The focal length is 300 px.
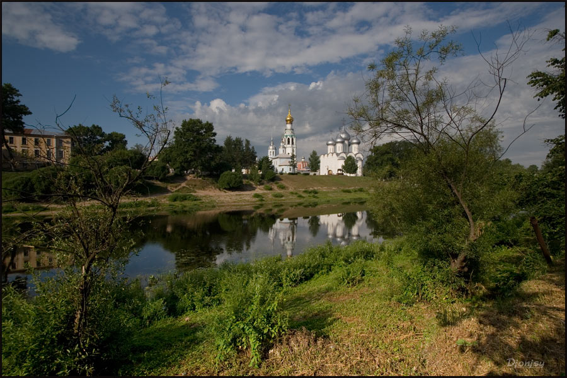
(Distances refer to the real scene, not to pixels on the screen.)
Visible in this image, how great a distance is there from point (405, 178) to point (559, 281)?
13.6 ft

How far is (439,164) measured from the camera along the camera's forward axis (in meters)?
6.06

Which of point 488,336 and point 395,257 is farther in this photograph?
point 395,257

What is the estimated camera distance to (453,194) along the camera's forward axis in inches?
251

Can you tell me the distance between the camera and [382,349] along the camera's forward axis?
4.27 m

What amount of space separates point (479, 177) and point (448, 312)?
345cm

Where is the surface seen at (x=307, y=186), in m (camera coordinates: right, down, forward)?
(4.27, -0.51, 54.06)

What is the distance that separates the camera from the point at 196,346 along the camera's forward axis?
15.4 feet

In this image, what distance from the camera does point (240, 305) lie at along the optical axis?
14.2 ft

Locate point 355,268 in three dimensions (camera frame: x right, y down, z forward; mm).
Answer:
(2058, 2273, 8531)

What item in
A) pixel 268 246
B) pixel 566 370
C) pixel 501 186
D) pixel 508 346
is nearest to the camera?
pixel 566 370

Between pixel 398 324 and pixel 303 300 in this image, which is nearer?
pixel 398 324

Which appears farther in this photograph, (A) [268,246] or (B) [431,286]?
(A) [268,246]

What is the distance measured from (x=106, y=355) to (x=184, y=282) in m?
4.39

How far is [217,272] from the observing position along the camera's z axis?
31.3ft

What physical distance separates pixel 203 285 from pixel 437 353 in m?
6.10

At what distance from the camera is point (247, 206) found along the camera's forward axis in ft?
124

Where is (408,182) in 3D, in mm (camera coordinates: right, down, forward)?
(3502, -185, 8375)

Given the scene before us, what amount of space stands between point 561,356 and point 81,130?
692 centimetres

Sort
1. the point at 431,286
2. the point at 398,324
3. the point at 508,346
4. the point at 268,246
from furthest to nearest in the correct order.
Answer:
1. the point at 268,246
2. the point at 431,286
3. the point at 398,324
4. the point at 508,346

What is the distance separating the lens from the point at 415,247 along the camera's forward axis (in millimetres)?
6867

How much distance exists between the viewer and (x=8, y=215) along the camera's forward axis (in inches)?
249

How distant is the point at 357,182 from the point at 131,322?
5658 centimetres
